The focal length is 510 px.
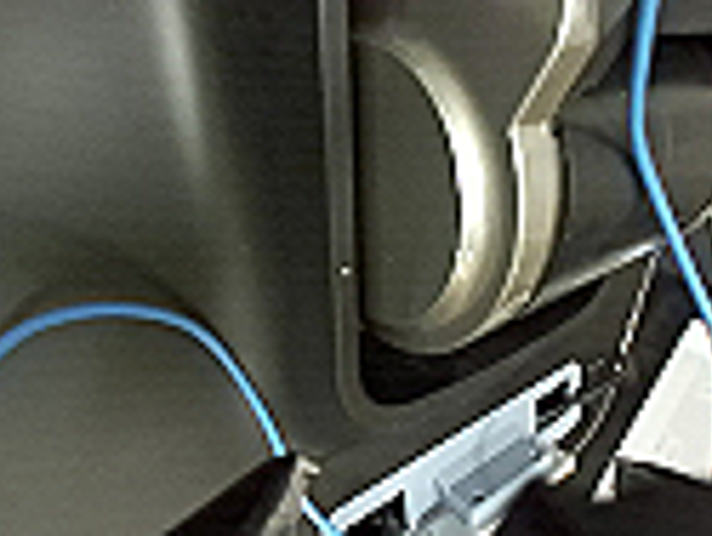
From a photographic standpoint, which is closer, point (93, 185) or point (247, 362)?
point (93, 185)

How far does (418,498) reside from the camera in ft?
0.908

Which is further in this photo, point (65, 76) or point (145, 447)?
point (145, 447)

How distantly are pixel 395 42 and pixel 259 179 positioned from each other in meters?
0.064

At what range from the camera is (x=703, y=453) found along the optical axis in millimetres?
775

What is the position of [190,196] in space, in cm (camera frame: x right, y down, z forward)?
(-5.7, -2.5, 17.8)

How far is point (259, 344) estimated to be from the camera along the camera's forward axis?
20.0cm

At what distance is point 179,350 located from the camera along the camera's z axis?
0.600 ft

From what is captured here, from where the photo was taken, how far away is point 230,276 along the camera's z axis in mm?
190

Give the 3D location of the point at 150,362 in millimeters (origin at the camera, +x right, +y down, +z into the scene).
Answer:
(-71, 33, 177)

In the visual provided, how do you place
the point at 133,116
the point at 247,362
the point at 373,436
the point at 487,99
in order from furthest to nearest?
the point at 373,436
the point at 247,362
the point at 133,116
the point at 487,99

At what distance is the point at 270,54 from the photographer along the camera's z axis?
16.1 centimetres

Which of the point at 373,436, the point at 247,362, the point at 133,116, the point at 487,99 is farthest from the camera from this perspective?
the point at 373,436

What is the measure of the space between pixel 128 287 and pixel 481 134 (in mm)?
122

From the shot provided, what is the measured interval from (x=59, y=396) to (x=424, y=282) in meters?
0.121

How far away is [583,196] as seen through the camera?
150 mm

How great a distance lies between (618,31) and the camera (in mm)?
124

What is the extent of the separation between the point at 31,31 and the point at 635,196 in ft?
0.623

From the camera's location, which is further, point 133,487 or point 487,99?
point 133,487

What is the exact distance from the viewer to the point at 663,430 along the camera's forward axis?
2.645 feet

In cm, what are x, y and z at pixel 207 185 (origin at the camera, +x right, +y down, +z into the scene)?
(-5.2, -2.9, 18.0)

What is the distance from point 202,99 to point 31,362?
0.098m

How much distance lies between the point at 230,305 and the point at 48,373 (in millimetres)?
62
